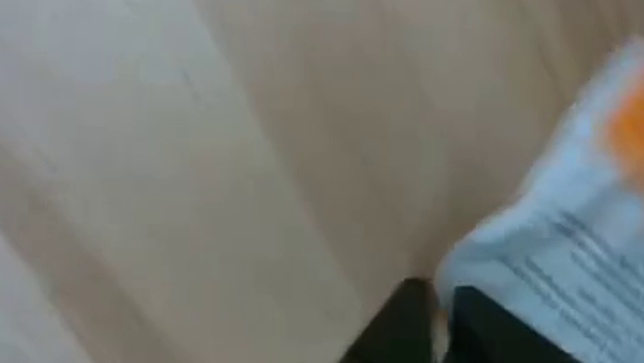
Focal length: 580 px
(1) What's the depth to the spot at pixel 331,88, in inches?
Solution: 4.1 in, roughly.
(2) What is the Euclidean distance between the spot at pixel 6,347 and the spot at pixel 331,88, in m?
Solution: Looks like 0.071 m.
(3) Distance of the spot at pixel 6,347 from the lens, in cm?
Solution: About 10.5 cm from the camera.
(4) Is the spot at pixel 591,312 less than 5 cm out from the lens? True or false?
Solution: false
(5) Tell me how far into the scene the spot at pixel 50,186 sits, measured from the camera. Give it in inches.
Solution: Estimated at 4.0 in.
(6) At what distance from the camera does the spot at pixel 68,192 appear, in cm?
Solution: I'd estimate 10.3 cm.
